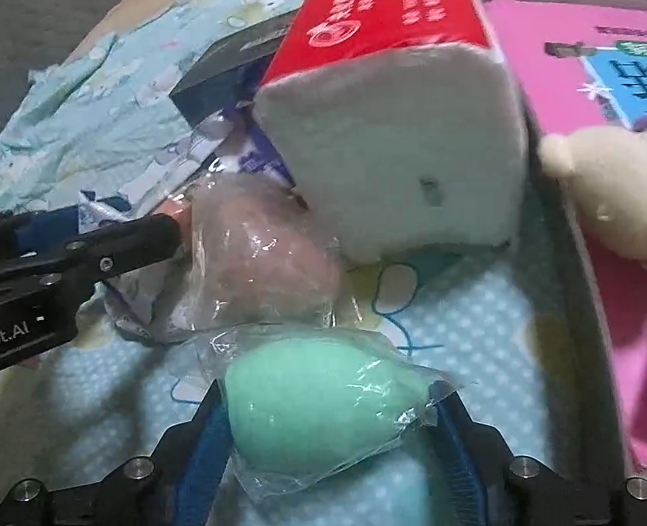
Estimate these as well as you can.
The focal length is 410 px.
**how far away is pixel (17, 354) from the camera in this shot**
around 8.5 cm

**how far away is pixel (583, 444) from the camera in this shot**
around 10.2 cm

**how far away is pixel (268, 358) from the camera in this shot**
around 10.4 cm

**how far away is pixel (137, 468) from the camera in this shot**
around 7.2 cm

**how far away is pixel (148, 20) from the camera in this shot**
around 53.5 cm

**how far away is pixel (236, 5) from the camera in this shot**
around 41.8 cm

